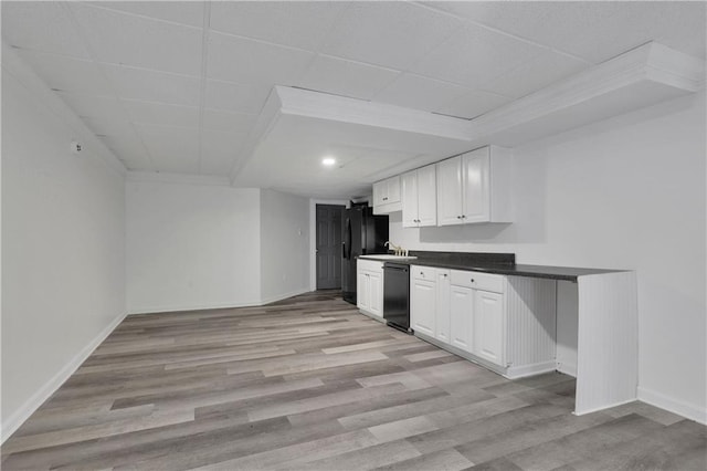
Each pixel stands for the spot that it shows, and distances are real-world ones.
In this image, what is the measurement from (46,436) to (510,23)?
3.58 meters

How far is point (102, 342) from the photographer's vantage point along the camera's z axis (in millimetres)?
4180

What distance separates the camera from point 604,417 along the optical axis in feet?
7.89

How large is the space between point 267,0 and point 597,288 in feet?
8.81

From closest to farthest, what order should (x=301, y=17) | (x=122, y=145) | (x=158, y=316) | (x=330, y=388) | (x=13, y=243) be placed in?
(x=301, y=17) → (x=13, y=243) → (x=330, y=388) → (x=122, y=145) → (x=158, y=316)

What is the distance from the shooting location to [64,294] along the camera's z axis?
122 inches

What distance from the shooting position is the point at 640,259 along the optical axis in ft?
8.79

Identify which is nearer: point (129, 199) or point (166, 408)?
point (166, 408)

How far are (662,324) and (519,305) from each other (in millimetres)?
938

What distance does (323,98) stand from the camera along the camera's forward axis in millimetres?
2801

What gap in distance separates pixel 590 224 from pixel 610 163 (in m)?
0.51

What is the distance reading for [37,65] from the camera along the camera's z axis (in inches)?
92.2

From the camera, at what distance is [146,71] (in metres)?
2.43

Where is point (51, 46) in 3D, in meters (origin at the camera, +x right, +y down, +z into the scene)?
(-1.78, -1.11, 2.13)

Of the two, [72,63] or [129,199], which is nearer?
[72,63]

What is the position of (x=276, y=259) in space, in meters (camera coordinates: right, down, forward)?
(-1.53, 0.47, 7.21)

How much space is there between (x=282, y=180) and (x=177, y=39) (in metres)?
3.89

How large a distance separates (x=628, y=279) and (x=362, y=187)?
474 centimetres

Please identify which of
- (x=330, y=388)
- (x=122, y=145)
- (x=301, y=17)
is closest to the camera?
(x=301, y=17)

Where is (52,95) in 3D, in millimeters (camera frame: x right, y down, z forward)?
(-2292, -1064, 2754)

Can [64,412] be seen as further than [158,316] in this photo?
No

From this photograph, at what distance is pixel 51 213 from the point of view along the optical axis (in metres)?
2.84

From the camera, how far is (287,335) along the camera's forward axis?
4512 mm
